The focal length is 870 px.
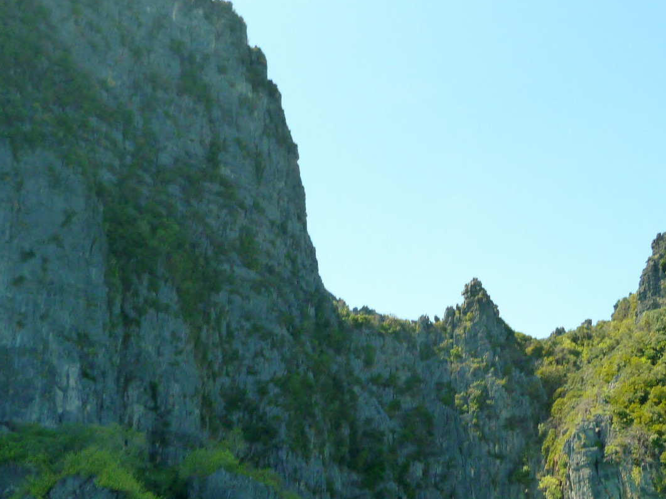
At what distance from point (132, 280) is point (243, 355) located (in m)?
12.5

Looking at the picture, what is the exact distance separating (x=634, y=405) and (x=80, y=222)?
152 feet

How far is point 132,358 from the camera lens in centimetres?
7220

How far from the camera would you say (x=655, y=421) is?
6572 cm

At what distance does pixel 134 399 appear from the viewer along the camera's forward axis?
69.9 meters

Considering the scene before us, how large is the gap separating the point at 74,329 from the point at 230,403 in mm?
17973

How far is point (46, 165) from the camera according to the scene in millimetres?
70431

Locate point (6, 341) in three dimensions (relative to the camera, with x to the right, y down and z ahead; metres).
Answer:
(-21.43, 6.18, 60.70)

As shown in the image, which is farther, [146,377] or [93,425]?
[146,377]

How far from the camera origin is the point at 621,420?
67.7 metres

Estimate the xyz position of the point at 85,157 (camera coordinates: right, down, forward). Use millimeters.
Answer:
(-20036, -7458, 74591)

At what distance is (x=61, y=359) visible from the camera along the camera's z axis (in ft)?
207

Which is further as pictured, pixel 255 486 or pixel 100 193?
pixel 100 193

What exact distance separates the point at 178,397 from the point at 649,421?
38.0 metres

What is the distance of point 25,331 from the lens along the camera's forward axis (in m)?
62.1

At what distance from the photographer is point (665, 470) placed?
6192 centimetres

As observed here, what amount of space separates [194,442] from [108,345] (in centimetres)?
1036

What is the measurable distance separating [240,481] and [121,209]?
27390 mm

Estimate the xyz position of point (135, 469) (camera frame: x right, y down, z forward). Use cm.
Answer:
(-1302, 1476, 5956)

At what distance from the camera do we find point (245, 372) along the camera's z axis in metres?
80.7

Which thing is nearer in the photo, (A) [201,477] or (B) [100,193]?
(A) [201,477]
